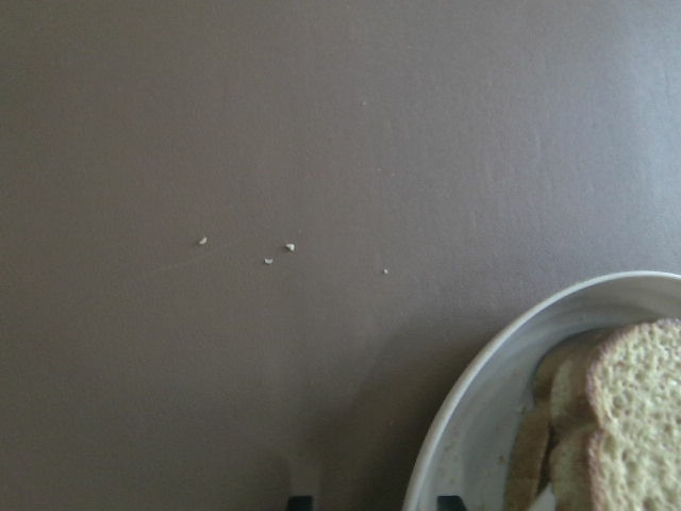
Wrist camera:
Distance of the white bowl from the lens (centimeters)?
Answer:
17
